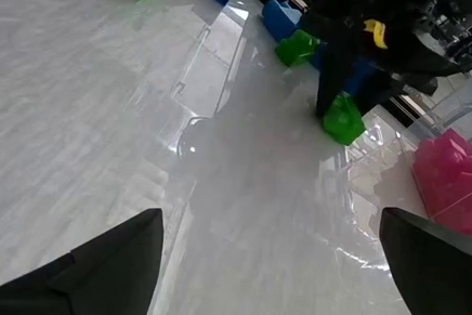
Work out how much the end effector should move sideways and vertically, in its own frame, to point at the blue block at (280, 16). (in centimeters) Right by 4.8 cm, up by 8.2 cm.
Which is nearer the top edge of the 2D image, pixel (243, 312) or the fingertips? The fingertips.
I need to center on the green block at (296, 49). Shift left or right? Right.
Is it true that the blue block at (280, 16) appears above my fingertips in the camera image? Yes.
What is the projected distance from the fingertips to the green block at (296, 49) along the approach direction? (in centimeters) Around 37.4 cm.
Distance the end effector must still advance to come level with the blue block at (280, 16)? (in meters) Around 0.417 m.
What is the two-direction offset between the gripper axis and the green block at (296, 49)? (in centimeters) Right by 6.4 cm, up by 4.2 cm.
